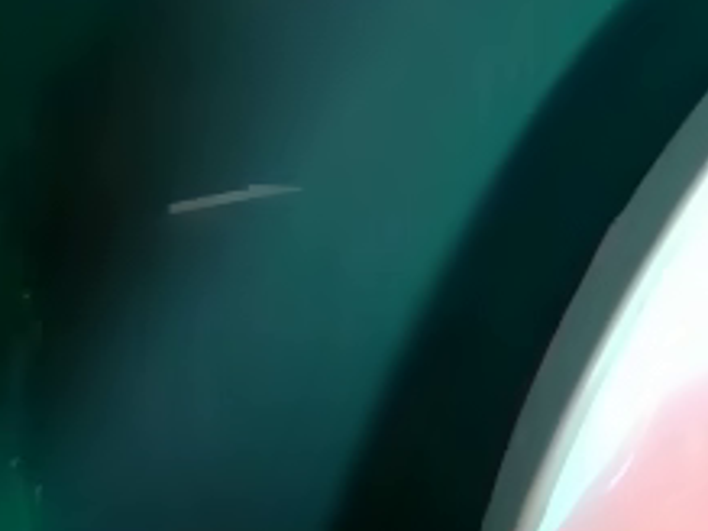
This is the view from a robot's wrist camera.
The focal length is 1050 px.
[request] What distance is the spot at column 4, row 445 from the camera at?
[reply] approximately 3.3 inches
[request] Tell me how far into the scene the spot at column 602, row 30 sits, measured from the camera.
[reply] approximately 3.3 inches
[request] Give the depth of the spot at column 547, row 422 relative to the camera.
[reply] approximately 3.6 inches
[request] Give the depth of the spot at column 276, row 11 relative to the camera.
[reply] approximately 3.1 inches
[request] Looking at this photo, what's the depth of the spot at column 4, row 50?
[reply] approximately 3.0 inches
[request] How far away does the spot at column 321, row 302 sit from the point where this was shot?
[reply] approximately 3.4 inches
[request] What's the as-the-crow-flies distance from the spot at column 4, row 445 to the spot at column 547, row 422?
[reply] approximately 1.7 inches
